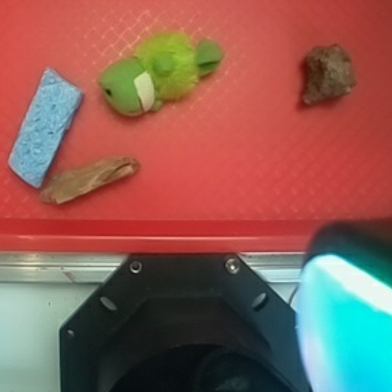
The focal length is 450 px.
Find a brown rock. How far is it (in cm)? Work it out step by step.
Position in the image: (327, 75)
Edges: (322, 47), (330, 102)
Apparent size = √((330 − 322)² + (102 − 47)²) = 56 px
Physical size ≈ 3.5 cm
Distance = focal length × physical size ÷ apparent size = 450 × 3.5 ÷ 56 = 28.1 cm
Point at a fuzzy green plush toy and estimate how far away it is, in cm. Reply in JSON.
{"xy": [155, 75], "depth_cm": 25.7}
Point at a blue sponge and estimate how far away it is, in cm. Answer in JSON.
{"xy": [46, 126], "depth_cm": 26.7}
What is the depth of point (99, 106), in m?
0.284
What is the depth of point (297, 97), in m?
0.287
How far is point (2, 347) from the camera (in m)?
0.282
